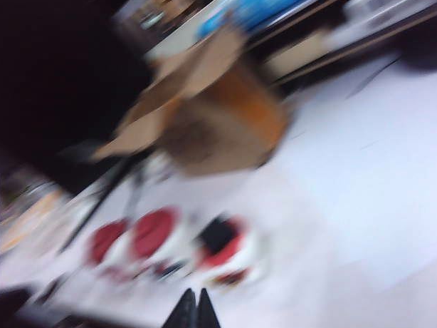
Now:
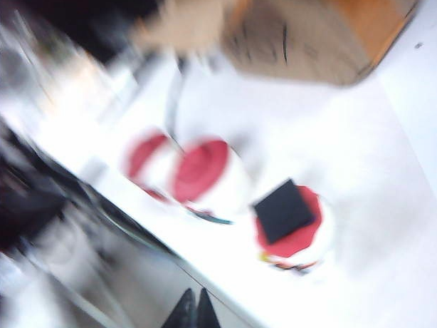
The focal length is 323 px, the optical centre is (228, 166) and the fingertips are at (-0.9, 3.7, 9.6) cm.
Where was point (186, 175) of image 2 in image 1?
[144, 232]
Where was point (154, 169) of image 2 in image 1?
[117, 249]
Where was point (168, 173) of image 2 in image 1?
[128, 244]
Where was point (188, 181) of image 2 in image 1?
[146, 234]
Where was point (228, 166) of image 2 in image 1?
[177, 221]
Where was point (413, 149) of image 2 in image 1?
[304, 192]
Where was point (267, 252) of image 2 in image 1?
[213, 266]
